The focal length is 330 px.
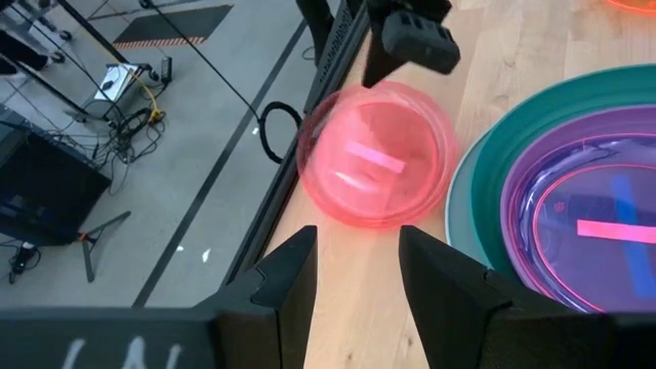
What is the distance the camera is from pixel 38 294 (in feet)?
6.000

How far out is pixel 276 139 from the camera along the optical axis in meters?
1.770

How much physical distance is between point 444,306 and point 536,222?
0.217 metres

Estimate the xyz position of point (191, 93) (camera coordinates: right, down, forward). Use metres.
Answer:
(-1.040, -0.704, 2.463)

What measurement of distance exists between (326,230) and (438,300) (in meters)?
0.269

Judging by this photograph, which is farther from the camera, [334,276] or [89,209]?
[89,209]

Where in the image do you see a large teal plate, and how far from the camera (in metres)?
(482,174), 0.275 metres

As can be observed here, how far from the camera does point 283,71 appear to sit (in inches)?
87.34

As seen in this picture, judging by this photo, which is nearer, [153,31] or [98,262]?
[98,262]

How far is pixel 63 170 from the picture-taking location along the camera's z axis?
1973 mm

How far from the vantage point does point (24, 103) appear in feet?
9.861

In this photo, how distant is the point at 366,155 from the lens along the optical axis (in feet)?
1.246

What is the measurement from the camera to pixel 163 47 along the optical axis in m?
3.079

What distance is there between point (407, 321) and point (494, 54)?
32.1 cm

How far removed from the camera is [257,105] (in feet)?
6.940

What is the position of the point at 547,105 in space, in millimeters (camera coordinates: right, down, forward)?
(192, -74, 291)

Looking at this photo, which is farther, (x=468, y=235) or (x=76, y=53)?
(x=76, y=53)

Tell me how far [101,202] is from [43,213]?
0.301 meters
